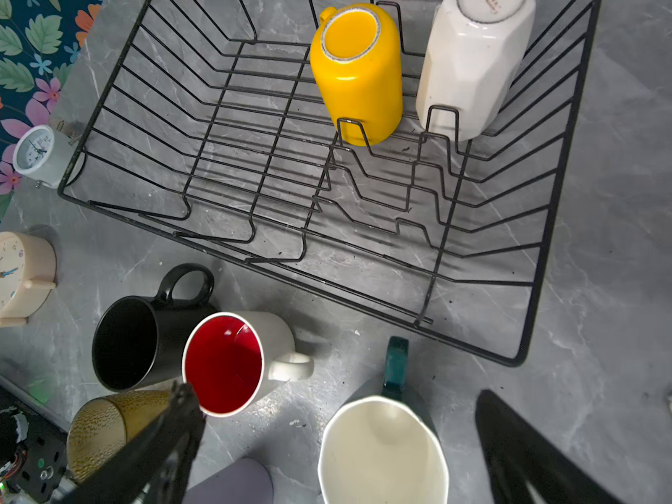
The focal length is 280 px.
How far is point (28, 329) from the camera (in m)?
0.43
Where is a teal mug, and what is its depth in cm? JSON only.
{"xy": [382, 460], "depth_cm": 24.5}
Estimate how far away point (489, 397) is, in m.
0.09
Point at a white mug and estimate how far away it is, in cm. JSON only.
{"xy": [240, 355], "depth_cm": 32.7}
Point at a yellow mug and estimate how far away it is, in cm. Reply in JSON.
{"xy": [355, 43], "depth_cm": 23.5}
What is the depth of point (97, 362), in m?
0.27
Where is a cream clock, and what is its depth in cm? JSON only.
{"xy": [10, 284], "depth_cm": 41.5}
